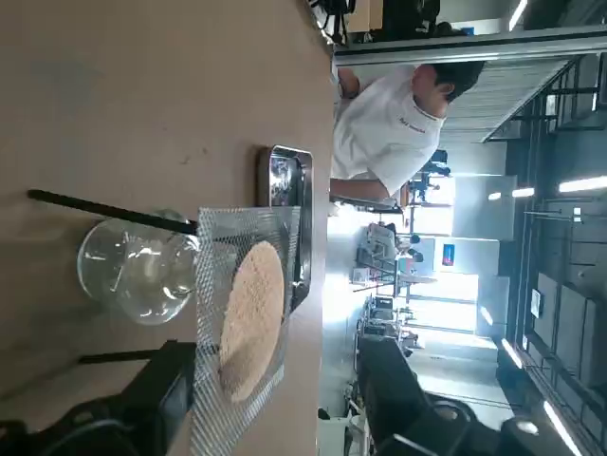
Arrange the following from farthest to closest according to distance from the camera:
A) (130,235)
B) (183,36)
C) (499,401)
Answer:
(499,401)
(183,36)
(130,235)

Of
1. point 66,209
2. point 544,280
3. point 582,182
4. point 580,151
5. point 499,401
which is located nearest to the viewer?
point 66,209

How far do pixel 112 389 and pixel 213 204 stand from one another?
195 millimetres

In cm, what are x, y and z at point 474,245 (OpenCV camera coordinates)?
(274.1, 22.3, 595.7)

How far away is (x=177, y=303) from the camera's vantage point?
0.795 ft

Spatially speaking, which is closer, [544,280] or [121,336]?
[121,336]

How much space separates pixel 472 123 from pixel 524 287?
2651 millimetres

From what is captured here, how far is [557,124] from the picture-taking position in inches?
202.44

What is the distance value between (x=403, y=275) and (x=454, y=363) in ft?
5.397

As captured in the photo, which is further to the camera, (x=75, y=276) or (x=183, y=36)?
(x=183, y=36)

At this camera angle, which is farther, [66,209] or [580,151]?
[580,151]

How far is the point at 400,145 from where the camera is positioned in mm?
1438

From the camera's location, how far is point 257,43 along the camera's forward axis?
471mm

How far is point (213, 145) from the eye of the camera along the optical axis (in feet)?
1.258

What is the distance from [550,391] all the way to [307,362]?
551.9 cm

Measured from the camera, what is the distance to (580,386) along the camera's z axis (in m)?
4.440

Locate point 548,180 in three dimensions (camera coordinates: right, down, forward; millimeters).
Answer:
(3647, -780, 5477)

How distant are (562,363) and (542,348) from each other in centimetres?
47.1

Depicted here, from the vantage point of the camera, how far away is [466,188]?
5987 mm

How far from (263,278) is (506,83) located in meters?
5.340

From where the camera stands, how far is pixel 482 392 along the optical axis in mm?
5828

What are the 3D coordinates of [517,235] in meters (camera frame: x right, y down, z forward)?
(3.340, 0.051, 5.773)

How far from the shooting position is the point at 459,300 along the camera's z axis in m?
6.027
